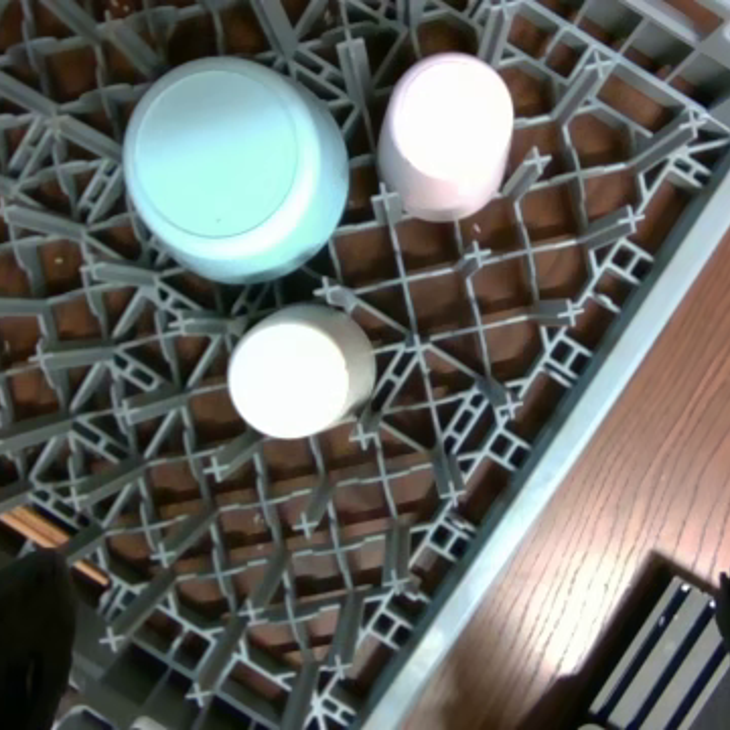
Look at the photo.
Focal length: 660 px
> the light-blue bowl located at (234, 142) how wide
Roughly is fine.
Roughly 112 mm
